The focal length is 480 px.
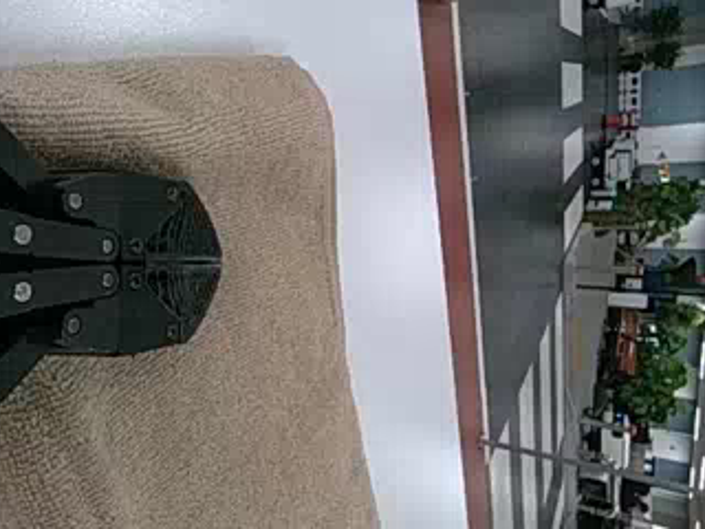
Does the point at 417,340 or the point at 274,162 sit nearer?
the point at 274,162

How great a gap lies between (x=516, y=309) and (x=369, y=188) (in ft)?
13.51

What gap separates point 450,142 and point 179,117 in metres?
2.67

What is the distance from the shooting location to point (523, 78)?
13.421 feet

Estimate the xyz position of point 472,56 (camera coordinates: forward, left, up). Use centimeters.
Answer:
(295.6, -76.0, 131.6)

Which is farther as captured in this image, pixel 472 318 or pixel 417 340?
pixel 472 318

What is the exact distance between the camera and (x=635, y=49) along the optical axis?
11.66 m

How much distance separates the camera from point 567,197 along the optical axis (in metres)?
6.34

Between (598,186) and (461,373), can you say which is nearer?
(461,373)

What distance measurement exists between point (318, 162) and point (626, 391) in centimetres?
1088.5

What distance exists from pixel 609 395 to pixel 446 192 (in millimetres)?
8689

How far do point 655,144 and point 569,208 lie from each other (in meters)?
8.09

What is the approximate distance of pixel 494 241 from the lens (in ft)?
11.56

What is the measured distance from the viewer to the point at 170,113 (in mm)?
203

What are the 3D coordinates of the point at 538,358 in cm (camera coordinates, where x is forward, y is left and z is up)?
(504.9, -201.6, -101.3)

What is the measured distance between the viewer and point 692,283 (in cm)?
551.1

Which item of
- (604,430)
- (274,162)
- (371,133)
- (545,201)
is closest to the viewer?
(274,162)

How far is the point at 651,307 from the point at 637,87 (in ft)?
19.06

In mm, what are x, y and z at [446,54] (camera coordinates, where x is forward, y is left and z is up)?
(2611, -522, 1170)

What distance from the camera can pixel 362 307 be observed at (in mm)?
342

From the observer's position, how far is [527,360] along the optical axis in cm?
461.0

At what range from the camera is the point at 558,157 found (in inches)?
219.82

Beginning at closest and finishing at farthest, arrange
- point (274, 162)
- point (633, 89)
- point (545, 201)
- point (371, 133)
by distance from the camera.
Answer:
point (274, 162)
point (371, 133)
point (545, 201)
point (633, 89)
